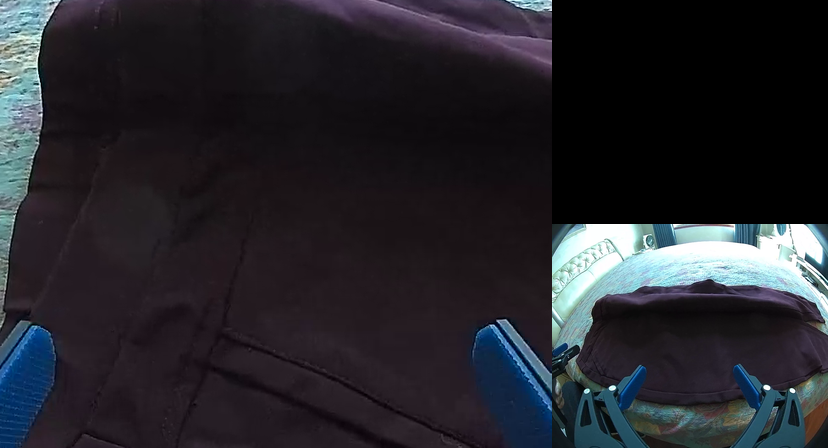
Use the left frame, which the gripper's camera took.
As the crow flies, the maroon pants @ 428,191 to the spot at pixel 215,81 is 10.3cm.
Going straight from the spot at pixel 459,130 to the spot at pixel 32,306 covers 19.4cm.
The distance of the spot at pixel 180,248 from the spot at pixel 47,213 is about 6.6cm.
As far as I can tell, the maroon pants @ 428,191 are 20.8cm from the camera.
The nearer to the camera, of the spot at pixel 98,414 and the spot at pixel 47,213, is the spot at pixel 98,414.
